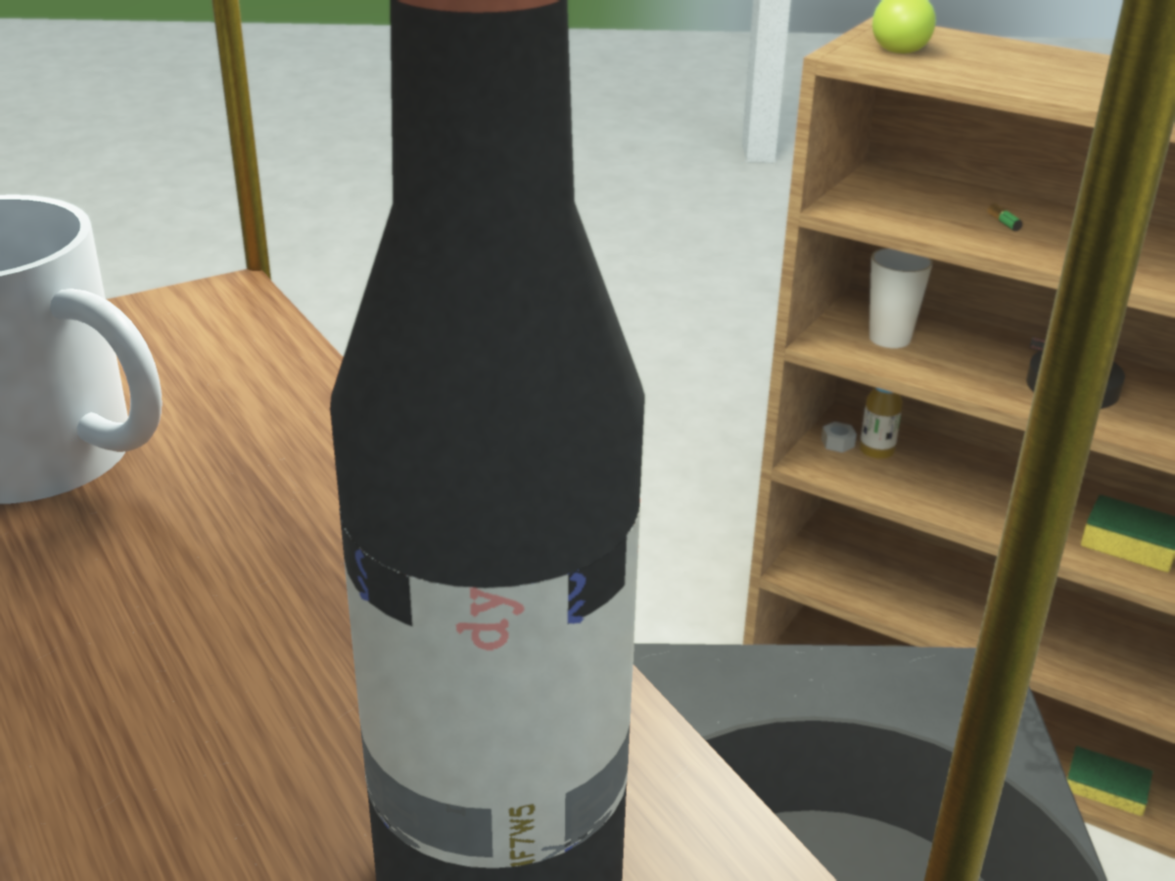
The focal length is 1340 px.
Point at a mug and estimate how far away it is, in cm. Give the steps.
Location: (64, 356)
Edges: (80, 209), (80, 486)
Size in pixels = 486 − 209 = 277 px
Real size ≈ 9.5 cm
Distance = focal length × real size / size in pixels = 1340 × 9.5 / 277 = 46.0 cm
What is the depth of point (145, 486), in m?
0.471
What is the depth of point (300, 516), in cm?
45.8
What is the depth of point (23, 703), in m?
0.379
